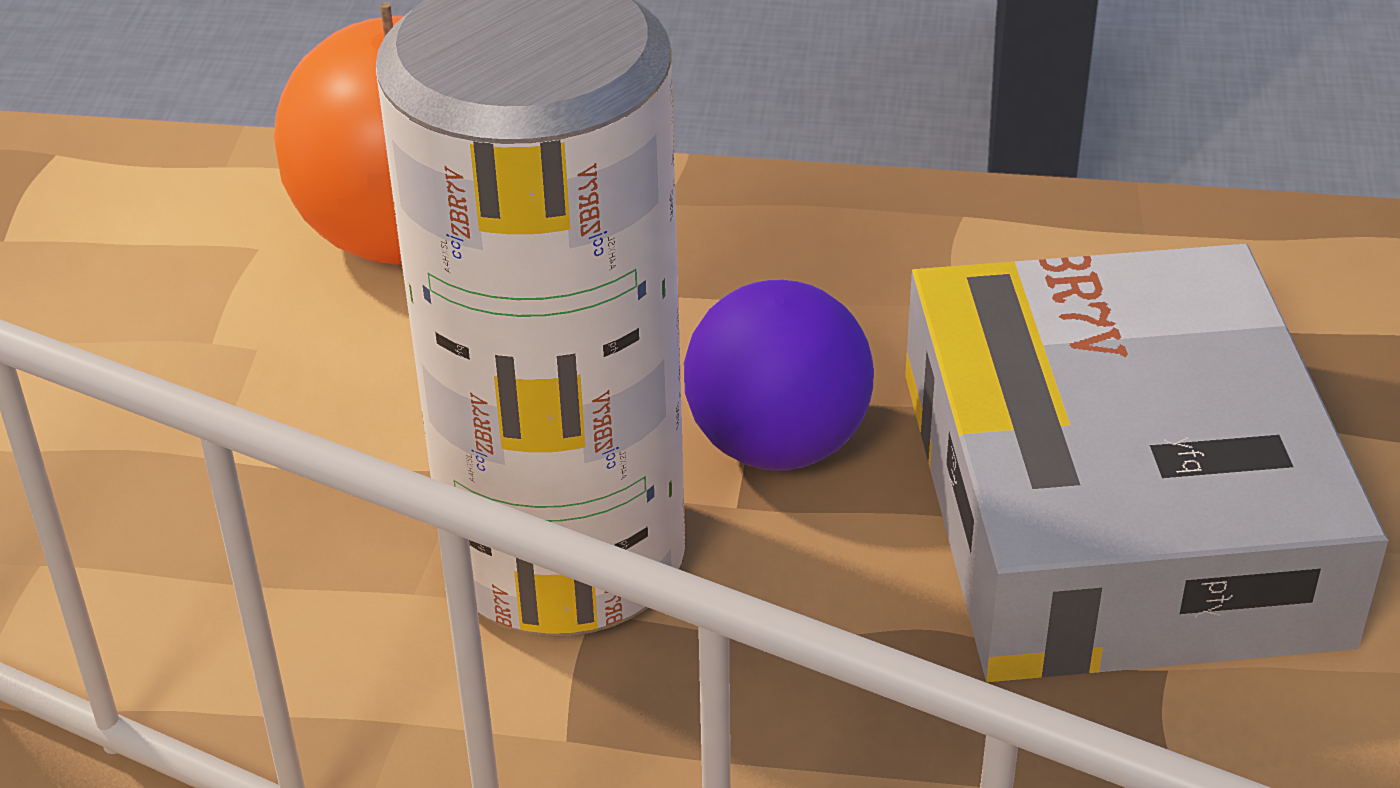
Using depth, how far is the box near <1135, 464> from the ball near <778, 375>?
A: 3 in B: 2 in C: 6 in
A
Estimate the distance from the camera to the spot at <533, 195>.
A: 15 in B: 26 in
A
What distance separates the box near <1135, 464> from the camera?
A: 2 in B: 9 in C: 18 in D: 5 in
C
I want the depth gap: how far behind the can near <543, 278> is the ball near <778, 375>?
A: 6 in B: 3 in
B
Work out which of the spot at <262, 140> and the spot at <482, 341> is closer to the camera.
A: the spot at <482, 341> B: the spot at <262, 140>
A
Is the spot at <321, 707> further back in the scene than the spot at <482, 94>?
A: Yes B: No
A
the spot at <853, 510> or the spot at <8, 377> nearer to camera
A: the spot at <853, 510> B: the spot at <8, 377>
B
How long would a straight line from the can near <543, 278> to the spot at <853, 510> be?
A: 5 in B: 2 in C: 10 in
A
